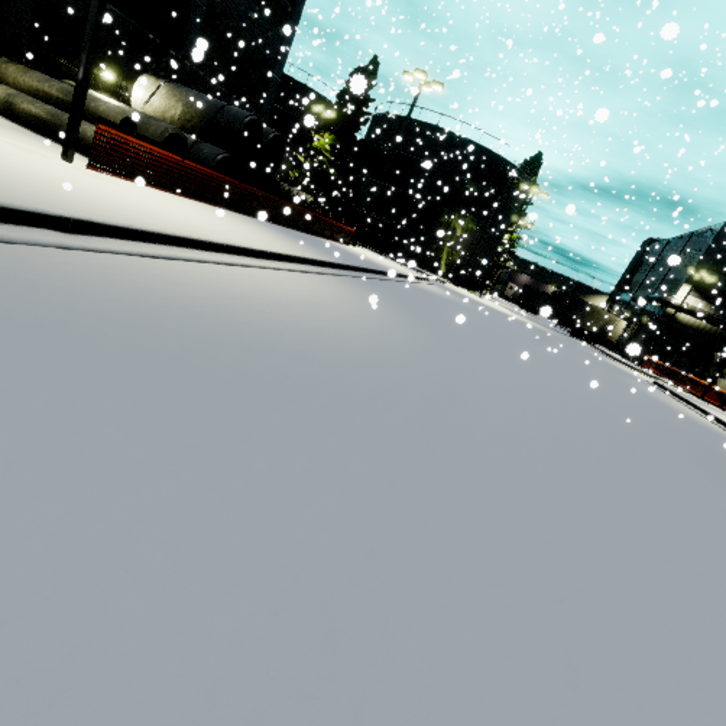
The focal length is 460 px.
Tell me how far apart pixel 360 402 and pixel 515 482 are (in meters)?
1.54

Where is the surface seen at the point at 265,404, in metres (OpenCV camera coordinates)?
(-0.74, 0.31, 3.42)

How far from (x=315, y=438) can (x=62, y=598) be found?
6.56 ft

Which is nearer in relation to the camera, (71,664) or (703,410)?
(71,664)

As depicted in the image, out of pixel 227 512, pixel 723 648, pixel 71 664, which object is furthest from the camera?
pixel 723 648

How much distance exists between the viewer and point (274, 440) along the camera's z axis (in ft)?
9.77

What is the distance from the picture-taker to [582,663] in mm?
2308

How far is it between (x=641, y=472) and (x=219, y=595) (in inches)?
262

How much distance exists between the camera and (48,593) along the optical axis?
4.54ft

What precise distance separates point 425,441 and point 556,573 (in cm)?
147

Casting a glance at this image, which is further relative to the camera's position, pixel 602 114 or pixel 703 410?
pixel 703 410

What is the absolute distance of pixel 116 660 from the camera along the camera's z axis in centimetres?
131

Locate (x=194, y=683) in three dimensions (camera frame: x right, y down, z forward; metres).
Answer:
(-0.52, 0.99, 1.35)

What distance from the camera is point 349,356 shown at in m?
5.75

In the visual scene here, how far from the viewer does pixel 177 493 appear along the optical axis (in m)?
2.08

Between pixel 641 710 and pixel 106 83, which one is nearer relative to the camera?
pixel 641 710

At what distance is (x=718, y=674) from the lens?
9.01 ft

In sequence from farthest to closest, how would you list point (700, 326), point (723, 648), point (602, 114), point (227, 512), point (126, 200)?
1. point (700, 326)
2. point (126, 200)
3. point (602, 114)
4. point (723, 648)
5. point (227, 512)

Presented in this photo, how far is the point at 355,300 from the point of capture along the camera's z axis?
34.4 ft

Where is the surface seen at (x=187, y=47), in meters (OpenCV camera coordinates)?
(-8.41, -14.97, 21.92)

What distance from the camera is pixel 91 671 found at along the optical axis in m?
1.25

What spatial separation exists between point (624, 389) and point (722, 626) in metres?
16.5

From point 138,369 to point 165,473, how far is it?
1160mm
